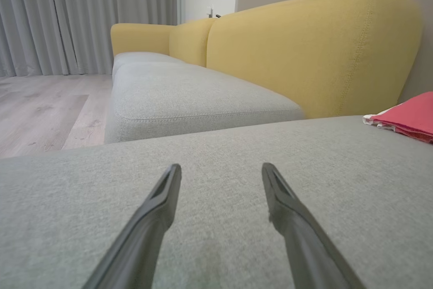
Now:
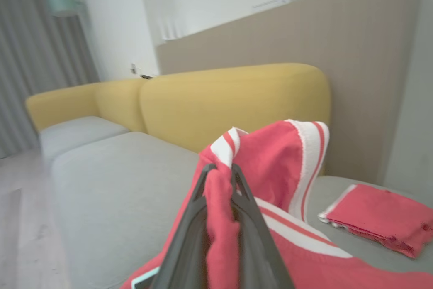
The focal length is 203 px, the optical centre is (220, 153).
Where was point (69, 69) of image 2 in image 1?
[154, 11]
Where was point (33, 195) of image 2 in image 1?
[95, 101]
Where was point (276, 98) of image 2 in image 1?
[355, 13]
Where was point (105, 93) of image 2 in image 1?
[179, 31]
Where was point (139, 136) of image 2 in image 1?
[197, 66]
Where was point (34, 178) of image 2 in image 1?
[100, 91]
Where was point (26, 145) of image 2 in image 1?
[102, 70]
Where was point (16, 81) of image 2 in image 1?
[108, 9]
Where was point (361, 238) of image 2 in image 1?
[413, 140]
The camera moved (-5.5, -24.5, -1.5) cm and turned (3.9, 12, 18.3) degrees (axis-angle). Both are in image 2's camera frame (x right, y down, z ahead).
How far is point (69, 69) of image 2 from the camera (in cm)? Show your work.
Same point in image 1: (154, 11)
Lens distortion: too large to triangulate
Depth ≈ 273.4 cm
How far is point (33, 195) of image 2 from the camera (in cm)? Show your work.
Same point in image 1: (95, 101)
Lens distortion: too large to triangulate
Depth ≈ 145.3 cm
